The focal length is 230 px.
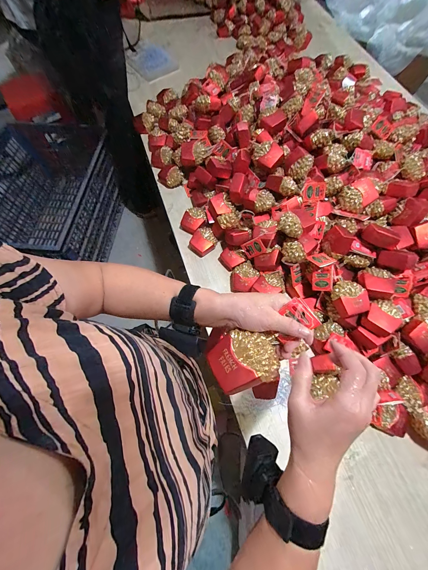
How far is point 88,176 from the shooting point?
122.2cm

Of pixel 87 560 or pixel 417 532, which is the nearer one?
pixel 87 560

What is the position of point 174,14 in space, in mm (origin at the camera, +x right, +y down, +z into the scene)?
(-190, -1326, 1104)

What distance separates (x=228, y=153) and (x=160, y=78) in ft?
2.21

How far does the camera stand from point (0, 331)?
0.16 metres

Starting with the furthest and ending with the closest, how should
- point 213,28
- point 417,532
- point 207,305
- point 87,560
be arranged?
point 213,28 → point 417,532 → point 207,305 → point 87,560

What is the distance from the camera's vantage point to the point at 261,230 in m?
0.60

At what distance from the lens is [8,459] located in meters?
0.14

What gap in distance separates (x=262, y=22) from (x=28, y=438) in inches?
64.50

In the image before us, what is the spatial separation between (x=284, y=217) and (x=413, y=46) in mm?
1833

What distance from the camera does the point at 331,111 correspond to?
722 mm

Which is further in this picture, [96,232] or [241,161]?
[96,232]

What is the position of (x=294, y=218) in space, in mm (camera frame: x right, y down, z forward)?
(198, -163, 549)

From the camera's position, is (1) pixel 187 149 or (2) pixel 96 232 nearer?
(1) pixel 187 149

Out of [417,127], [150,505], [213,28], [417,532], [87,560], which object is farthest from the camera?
[213,28]

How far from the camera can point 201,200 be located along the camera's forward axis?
731 millimetres

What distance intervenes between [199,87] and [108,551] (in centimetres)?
112.4

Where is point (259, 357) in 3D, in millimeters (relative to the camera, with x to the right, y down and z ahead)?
(57, 89, 284)

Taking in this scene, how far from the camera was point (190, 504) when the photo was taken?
220 millimetres

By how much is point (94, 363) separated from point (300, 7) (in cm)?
182.1

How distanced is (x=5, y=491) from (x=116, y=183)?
1.45 meters

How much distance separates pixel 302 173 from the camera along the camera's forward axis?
612mm

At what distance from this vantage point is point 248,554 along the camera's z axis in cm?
23.9
